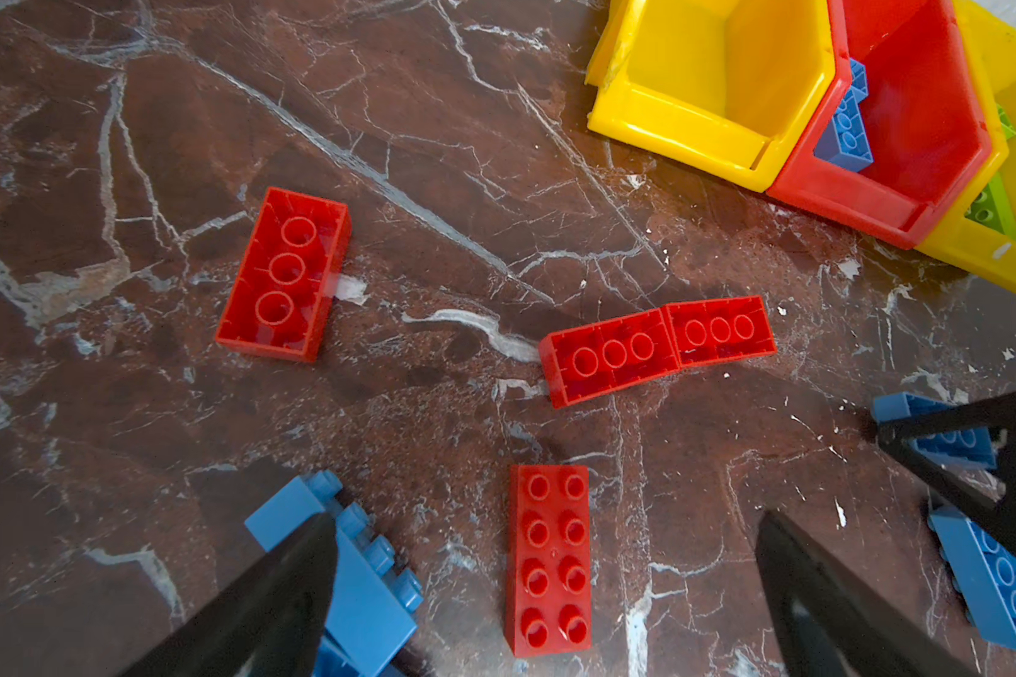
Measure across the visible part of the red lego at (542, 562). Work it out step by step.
Actual span ≈ 3.5 cm
Edges: (508, 562), (591, 562)
Apparent span = 591 - 508 = 83 px
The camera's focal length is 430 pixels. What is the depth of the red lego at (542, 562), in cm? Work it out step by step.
Distance from the camera = focal length × actual span / apparent span = 430 × 3.5 / 83 = 18.1 cm
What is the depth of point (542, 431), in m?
0.207
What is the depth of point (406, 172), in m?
0.226
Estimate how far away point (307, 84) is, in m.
0.224
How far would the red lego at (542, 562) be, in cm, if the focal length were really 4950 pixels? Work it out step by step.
Distance from the camera = focal length × actual span / apparent span = 4950 × 3.5 / 83 = 208.7 cm
